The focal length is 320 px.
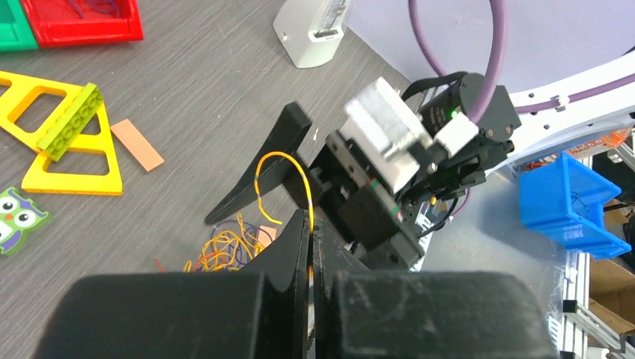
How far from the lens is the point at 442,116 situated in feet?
0.779

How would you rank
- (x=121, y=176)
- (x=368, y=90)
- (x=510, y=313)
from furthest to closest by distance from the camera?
(x=121, y=176)
(x=368, y=90)
(x=510, y=313)

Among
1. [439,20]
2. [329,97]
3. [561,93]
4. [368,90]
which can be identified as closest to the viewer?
[368,90]

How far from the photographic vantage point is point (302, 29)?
55.5 centimetres

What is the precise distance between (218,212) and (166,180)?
0.221 metres

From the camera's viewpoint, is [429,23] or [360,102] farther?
[429,23]

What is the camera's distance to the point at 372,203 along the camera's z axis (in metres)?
0.220

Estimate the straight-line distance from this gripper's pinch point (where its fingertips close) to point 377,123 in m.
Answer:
0.067

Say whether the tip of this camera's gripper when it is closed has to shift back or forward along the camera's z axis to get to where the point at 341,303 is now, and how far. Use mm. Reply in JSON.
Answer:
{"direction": "back", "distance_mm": 115}

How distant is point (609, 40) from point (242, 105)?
25.24 inches

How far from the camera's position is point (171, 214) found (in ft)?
1.398

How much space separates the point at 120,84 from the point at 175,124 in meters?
0.090

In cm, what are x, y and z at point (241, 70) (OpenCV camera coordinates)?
(-12.9, -18.6, 54.6)

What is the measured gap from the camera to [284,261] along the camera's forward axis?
0.087 m

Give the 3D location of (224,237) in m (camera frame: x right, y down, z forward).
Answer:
(-0.128, 0.079, 0.445)

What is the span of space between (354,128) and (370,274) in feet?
0.645

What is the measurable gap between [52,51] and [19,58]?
3.5 centimetres

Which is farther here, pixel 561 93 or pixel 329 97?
pixel 329 97

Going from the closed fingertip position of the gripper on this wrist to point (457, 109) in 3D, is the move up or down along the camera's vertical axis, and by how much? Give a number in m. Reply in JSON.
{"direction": "up", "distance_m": 0.068}

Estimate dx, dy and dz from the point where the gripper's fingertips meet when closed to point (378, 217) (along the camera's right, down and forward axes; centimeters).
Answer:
(4.5, 0.7, 7.0)

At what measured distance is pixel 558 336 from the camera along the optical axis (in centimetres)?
68.2

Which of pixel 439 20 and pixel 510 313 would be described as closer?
pixel 510 313

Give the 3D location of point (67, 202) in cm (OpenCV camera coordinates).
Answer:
(-29.7, 2.6, 37.9)

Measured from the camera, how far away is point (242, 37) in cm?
56.8

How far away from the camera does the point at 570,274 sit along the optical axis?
76.4cm

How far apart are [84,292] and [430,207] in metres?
0.651

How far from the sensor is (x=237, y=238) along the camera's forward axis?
17.75 inches
